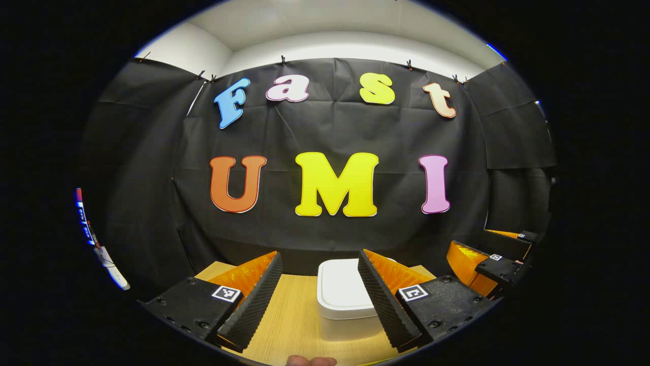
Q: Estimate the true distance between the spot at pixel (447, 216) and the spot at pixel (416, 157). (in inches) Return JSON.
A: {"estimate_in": 13.8}
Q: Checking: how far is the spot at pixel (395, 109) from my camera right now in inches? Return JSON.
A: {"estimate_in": 24.6}
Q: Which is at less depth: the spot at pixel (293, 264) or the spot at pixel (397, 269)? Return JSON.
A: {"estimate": "spot at pixel (397, 269)"}
